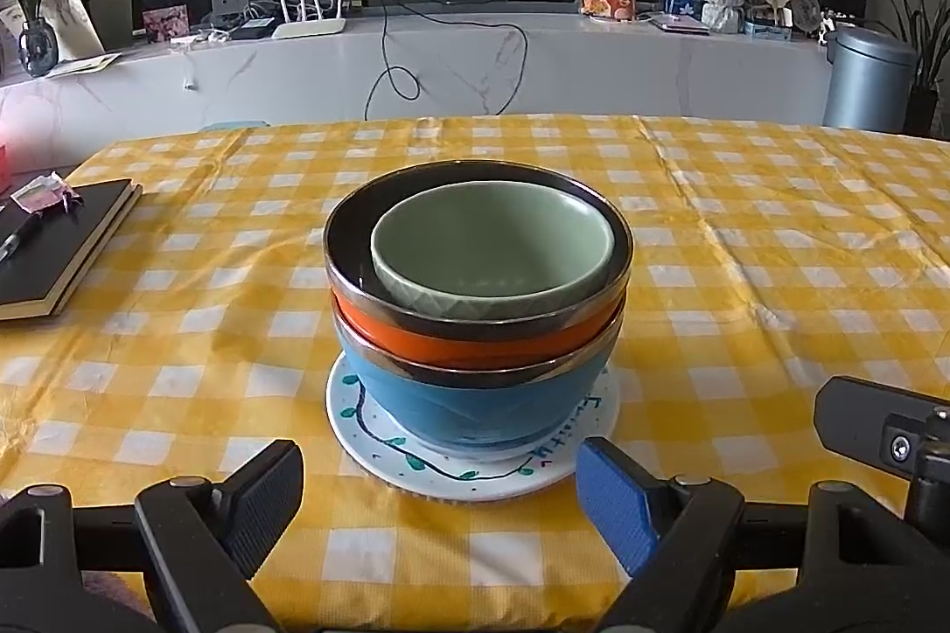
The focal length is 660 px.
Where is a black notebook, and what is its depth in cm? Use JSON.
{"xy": [34, 282], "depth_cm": 43.2}
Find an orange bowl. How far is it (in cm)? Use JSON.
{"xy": [408, 345], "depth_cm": 24.2}
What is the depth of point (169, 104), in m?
1.75
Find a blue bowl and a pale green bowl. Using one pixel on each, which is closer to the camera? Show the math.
Blue bowl: at (477, 420), depth ≈ 26.0 cm
Pale green bowl: at (462, 251), depth ≈ 30.3 cm
Compare the depths: 26.0 < 30.3
Answer: blue bowl
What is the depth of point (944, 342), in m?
0.37
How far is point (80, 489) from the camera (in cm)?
30.1
